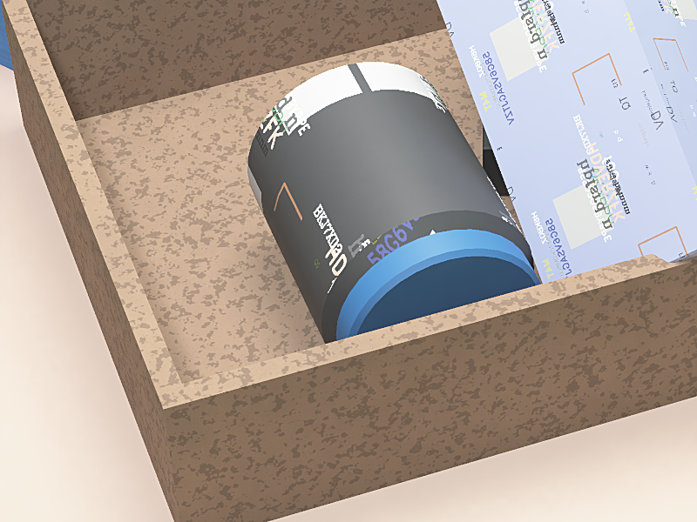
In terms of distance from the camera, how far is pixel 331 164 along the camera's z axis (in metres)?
0.885

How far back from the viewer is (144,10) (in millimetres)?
1009

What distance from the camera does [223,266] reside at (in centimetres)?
96.3

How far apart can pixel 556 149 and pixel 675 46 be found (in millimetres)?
59

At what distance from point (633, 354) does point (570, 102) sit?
0.098 meters

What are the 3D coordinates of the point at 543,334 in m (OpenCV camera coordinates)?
(0.071, 0.027, 0.849)

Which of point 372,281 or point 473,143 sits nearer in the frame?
point 372,281

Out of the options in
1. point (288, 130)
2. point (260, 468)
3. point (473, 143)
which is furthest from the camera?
point (473, 143)

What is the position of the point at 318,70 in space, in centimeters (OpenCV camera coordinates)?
(-1.4, -8.7, 105.5)

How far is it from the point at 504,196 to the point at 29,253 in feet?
0.667

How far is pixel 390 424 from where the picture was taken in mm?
853

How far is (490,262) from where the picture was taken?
0.851m

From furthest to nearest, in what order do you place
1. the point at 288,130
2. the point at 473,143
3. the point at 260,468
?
the point at 473,143 → the point at 288,130 → the point at 260,468

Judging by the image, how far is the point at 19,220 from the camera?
99.4 centimetres

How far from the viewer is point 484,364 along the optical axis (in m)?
0.849

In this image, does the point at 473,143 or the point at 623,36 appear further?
the point at 473,143

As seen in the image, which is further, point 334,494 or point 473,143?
point 473,143

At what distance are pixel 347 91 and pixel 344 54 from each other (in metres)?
0.158

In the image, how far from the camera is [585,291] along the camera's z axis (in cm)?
84.1

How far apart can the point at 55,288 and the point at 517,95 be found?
0.707ft

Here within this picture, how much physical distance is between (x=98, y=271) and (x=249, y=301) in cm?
7.9

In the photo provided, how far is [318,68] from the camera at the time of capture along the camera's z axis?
1056mm

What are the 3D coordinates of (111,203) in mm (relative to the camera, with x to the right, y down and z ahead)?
(-102, -25, 995)
